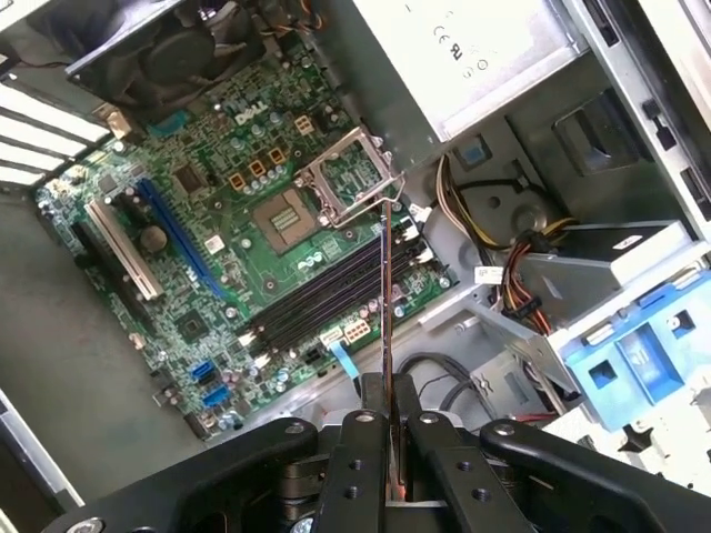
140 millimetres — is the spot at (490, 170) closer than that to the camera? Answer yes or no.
No.
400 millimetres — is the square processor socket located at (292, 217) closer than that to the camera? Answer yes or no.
Yes.
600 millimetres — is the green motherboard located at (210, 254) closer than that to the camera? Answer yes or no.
Yes.
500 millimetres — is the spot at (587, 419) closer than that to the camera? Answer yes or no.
Yes.
